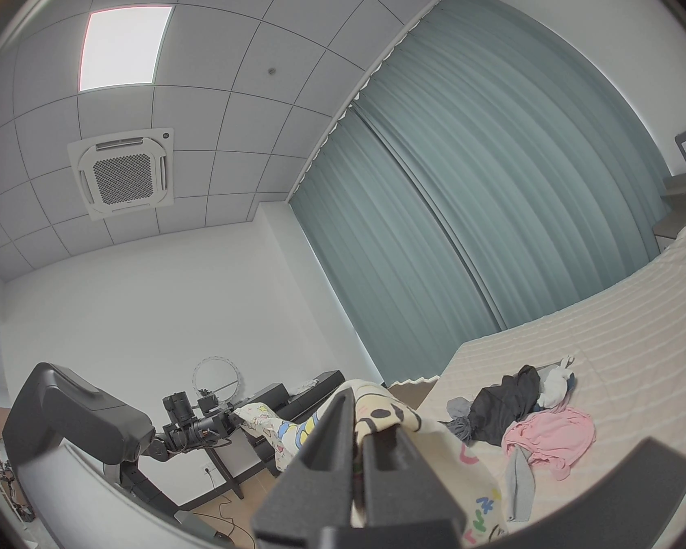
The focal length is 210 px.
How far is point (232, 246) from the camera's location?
8.739ft

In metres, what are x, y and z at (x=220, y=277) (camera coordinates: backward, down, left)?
(-2.382, 0.034, 1.514)

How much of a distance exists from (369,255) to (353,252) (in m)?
0.214

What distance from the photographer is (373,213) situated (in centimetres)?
201.8

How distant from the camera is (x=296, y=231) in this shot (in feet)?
9.337

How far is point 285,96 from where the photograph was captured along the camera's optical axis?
5.049 ft

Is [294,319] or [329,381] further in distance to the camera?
[294,319]

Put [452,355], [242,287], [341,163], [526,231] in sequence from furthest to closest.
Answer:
[242,287]
[341,163]
[452,355]
[526,231]

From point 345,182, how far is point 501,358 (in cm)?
209.9

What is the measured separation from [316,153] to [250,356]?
2.508m

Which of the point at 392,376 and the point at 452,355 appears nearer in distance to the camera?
the point at 452,355

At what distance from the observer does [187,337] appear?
1883mm

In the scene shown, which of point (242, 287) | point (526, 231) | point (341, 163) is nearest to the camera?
point (526, 231)

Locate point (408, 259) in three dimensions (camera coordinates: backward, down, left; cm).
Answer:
(-186.3, -14.2, -59.4)

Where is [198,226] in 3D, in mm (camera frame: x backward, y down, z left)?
(-2462, -645, 1932)

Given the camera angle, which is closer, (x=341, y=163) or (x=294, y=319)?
(x=341, y=163)

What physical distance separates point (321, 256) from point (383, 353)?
1.442 meters

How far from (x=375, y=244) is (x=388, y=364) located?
4.614 feet

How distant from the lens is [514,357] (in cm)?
82.2

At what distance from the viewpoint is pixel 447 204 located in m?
1.495

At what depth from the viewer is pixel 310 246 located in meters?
2.851

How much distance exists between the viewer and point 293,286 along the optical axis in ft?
8.336

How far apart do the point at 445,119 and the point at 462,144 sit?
0.261 metres
